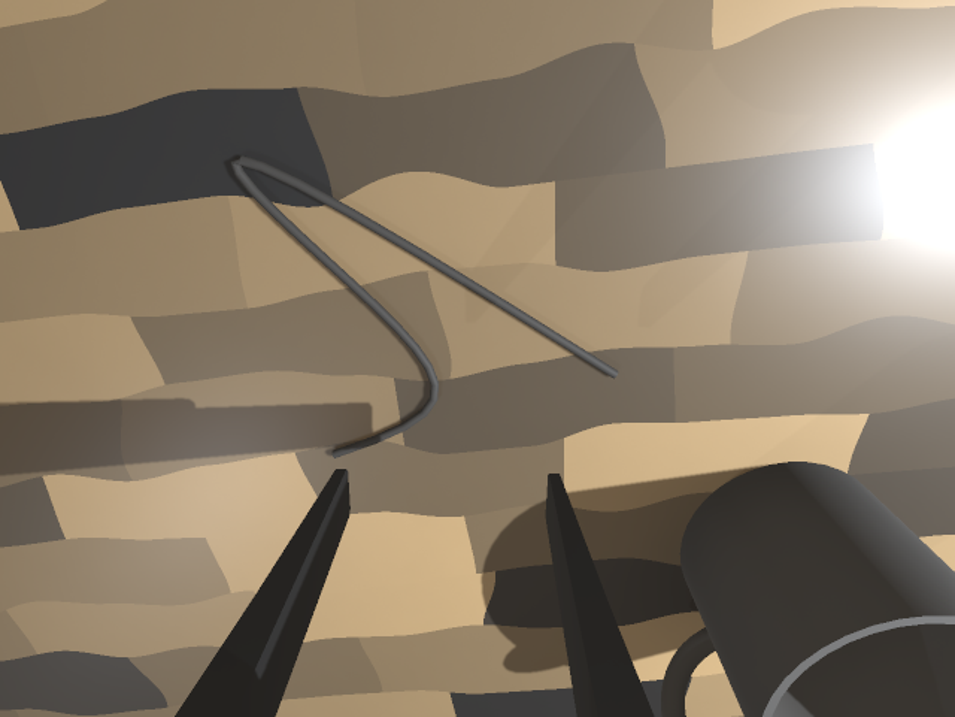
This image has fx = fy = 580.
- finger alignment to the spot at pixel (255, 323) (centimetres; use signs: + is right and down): -7.9, -3.8
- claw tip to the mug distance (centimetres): 12.2
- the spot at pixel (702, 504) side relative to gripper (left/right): right
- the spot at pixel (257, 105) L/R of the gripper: left
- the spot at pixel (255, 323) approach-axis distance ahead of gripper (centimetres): 6.0
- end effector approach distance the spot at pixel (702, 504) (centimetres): 6.1
